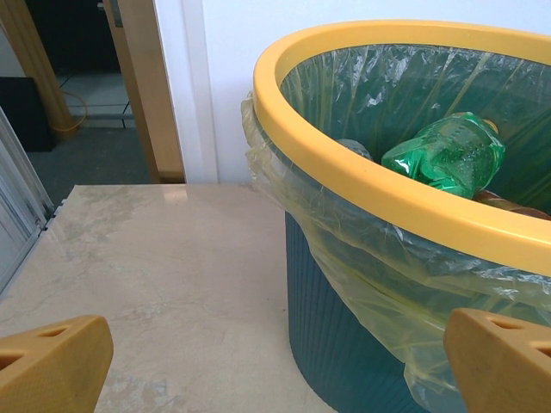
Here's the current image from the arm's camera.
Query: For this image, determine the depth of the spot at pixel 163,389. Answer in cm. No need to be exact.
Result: around 35 cm
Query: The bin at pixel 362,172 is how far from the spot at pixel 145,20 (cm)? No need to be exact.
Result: around 46 cm
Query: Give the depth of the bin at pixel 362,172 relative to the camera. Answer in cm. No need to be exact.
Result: around 12 cm
